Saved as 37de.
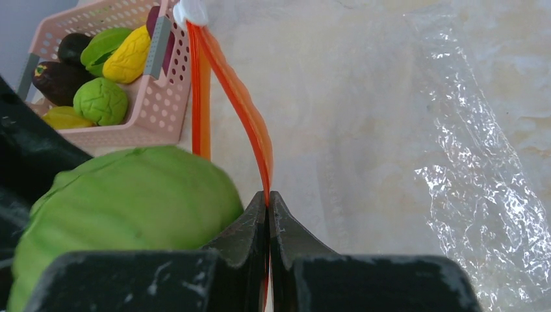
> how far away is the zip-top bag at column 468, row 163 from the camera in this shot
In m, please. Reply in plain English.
The zip-top bag at column 468, row 163 sits about 0.241 meters away.
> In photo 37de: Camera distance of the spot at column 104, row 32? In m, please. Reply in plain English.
0.444 meters.
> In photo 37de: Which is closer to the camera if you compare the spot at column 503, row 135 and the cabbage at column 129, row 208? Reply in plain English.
Going with the cabbage at column 129, row 208.
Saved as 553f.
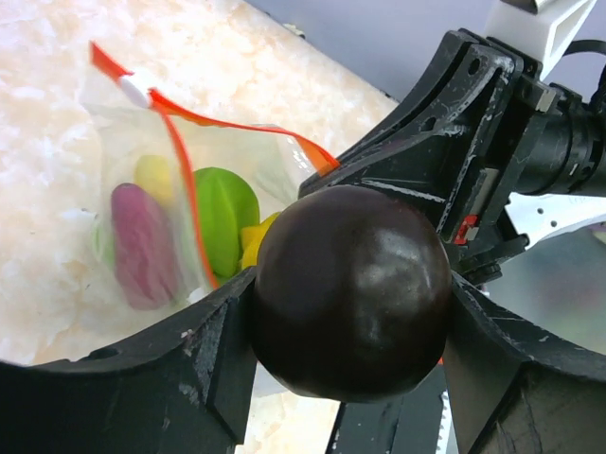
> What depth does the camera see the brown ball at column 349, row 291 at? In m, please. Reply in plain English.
0.101 meters, roughly.
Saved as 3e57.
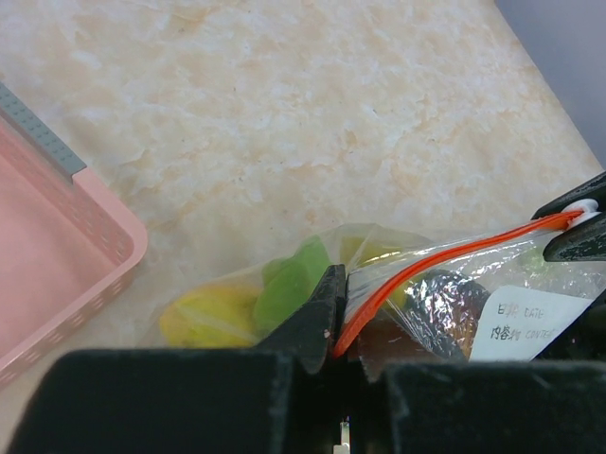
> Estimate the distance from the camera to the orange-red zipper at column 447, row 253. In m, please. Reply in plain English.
That's 0.144 meters.
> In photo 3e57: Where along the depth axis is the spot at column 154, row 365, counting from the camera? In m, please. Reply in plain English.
The camera is 0.035 meters from the spot at column 154, row 365.
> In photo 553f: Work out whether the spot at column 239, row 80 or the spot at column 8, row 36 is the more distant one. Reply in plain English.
The spot at column 239, row 80 is further.
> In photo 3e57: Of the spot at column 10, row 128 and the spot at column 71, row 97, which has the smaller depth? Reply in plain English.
the spot at column 10, row 128
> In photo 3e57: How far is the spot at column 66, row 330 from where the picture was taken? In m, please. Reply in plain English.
The depth is 0.269 meters.
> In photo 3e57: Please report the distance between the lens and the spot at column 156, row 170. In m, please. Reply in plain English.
Around 0.362 meters.
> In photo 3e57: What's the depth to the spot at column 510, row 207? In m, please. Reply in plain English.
About 0.499 meters.
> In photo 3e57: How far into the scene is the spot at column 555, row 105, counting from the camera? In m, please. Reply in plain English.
Estimated at 0.625 meters.
